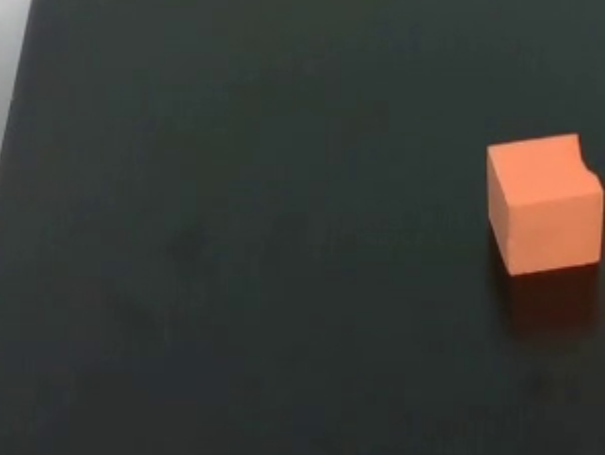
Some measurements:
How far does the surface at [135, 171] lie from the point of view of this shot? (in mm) 549 millimetres
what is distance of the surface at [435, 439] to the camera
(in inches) 16.2 inches
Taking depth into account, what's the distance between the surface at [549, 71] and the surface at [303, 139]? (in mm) 123 millimetres
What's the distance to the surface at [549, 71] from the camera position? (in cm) 57.1 centimetres
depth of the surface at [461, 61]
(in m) 0.585 metres
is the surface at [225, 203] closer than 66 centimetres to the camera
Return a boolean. true
